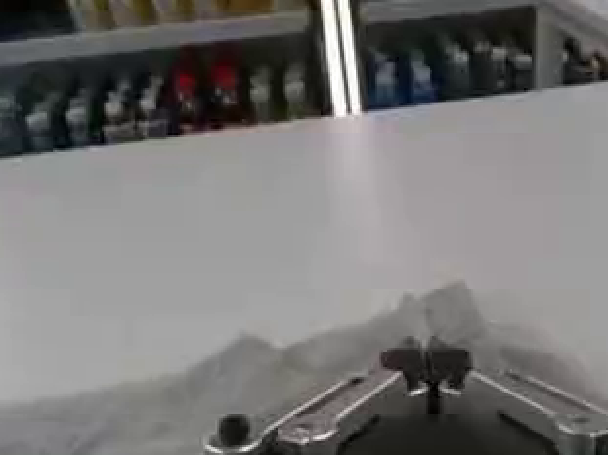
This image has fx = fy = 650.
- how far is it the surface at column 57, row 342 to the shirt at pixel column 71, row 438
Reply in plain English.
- Roughly 7.4 cm.
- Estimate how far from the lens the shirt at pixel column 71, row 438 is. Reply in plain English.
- Maybe 29.1 cm.
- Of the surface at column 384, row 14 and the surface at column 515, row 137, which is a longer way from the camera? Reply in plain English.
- My answer is the surface at column 384, row 14.
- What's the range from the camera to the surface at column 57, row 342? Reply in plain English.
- About 35.3 cm.
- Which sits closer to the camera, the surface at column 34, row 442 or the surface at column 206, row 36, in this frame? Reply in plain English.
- That would be the surface at column 34, row 442.
